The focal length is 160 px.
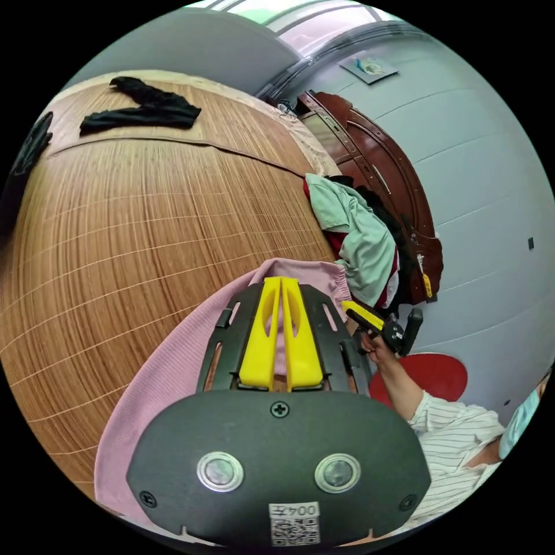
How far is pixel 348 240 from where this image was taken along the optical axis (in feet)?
1.935

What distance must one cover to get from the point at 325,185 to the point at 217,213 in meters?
0.565

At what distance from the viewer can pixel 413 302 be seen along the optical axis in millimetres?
1173

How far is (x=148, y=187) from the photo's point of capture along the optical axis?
0.763 ft

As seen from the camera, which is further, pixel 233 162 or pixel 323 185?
pixel 323 185

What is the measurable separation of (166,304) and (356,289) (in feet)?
2.200

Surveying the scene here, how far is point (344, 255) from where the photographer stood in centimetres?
61.6

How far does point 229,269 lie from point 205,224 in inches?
4.33

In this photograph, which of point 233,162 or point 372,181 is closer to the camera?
point 233,162

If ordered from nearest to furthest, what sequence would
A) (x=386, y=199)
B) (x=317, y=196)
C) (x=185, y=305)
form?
(x=185, y=305), (x=317, y=196), (x=386, y=199)

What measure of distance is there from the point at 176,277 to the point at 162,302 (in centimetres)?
5.0

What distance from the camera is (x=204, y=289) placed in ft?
0.908

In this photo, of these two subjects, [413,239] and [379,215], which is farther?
[413,239]

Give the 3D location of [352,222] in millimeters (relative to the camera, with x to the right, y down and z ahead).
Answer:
(298, -246, 603)

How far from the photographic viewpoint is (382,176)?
1.085 m

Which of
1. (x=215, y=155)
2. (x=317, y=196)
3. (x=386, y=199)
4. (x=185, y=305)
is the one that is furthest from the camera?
(x=386, y=199)

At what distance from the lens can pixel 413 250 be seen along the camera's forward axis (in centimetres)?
107.6

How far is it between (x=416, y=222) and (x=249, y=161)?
4.701 feet

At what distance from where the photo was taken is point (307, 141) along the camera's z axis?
107.0 centimetres

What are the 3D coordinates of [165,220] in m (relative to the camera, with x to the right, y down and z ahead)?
(-0.216, -0.119, 0.251)

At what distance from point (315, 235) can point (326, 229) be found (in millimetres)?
81

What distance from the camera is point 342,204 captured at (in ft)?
2.067

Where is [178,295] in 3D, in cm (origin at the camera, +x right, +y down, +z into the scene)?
(-16.9, 2.1, 24.2)
